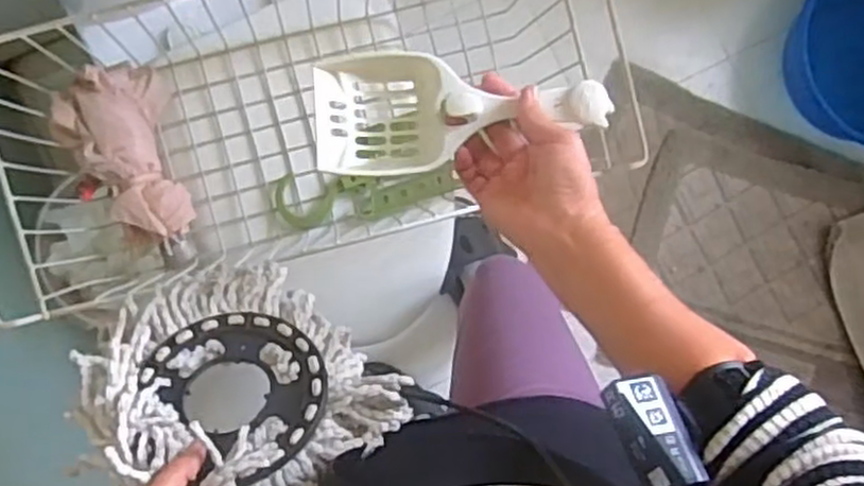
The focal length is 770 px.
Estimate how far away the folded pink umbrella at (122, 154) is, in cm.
88.1
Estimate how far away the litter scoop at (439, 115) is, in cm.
60.8
